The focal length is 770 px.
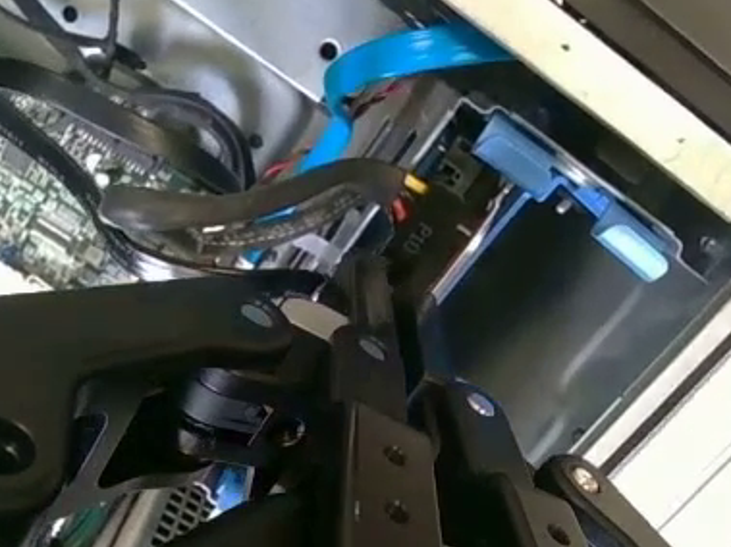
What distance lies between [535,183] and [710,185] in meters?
0.033

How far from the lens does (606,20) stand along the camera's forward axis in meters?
0.138

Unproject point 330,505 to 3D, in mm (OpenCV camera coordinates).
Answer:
(-4, 26, 83)

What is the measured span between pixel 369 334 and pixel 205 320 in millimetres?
33

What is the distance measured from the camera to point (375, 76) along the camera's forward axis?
15.1 cm

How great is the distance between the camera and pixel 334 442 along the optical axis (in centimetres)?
9.4

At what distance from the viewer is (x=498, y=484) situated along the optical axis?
3.98 inches

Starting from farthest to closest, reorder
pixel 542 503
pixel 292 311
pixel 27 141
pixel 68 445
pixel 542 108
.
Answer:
1. pixel 27 141
2. pixel 542 108
3. pixel 292 311
4. pixel 542 503
5. pixel 68 445

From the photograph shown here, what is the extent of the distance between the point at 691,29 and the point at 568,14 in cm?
2.2

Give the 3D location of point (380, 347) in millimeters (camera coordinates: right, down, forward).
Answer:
(3, 13, 127)

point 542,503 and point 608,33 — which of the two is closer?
point 542,503

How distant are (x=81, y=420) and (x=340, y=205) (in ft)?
0.275

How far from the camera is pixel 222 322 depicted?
0.354ft

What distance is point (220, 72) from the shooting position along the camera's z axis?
297mm

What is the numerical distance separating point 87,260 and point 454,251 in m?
0.191

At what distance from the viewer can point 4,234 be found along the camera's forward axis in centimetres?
30.6

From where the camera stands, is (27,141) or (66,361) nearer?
(66,361)

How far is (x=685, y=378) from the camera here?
0.163m

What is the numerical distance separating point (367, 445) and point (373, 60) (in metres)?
0.085

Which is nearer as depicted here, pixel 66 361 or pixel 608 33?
pixel 66 361

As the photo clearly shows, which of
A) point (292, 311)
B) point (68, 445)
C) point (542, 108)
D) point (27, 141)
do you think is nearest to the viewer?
point (68, 445)

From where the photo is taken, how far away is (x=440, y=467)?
115 mm

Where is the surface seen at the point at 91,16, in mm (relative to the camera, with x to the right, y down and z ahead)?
(-103, -96, 292)
